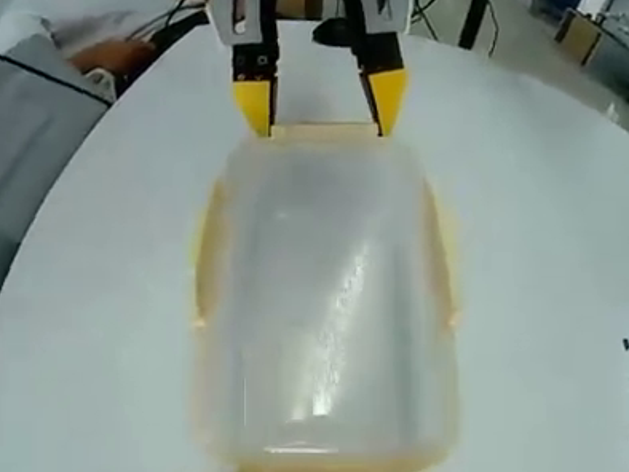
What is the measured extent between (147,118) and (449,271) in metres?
0.34

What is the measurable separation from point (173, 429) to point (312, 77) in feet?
1.25

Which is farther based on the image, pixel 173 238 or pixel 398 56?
pixel 173 238

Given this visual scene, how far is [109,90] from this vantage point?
67.0cm

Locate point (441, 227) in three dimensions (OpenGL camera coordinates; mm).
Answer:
(99, 10, -252)

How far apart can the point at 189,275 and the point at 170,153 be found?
0.458ft

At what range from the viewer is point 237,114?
329mm

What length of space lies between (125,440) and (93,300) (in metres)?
0.11

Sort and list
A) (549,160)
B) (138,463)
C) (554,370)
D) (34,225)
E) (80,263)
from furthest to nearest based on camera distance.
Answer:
(549,160) → (34,225) → (80,263) → (554,370) → (138,463)

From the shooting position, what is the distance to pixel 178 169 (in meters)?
0.28

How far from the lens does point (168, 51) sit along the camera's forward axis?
1.473 feet

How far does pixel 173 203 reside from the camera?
26.0cm

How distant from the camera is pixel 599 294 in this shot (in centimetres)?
22.9

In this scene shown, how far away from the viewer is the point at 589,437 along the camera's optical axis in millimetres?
157

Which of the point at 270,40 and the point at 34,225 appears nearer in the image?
the point at 270,40

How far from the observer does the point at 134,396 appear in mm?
173

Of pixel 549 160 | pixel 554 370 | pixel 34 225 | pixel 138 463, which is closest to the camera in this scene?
pixel 138 463

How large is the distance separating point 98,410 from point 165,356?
6.3 centimetres

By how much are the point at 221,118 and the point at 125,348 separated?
0.779ft

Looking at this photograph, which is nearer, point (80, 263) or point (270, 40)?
point (270, 40)

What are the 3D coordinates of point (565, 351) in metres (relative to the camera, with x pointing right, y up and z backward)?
(0.198, -0.076, -0.198)

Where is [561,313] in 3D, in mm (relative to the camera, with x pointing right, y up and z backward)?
(201, -50, -216)

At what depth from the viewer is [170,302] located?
21.1 cm
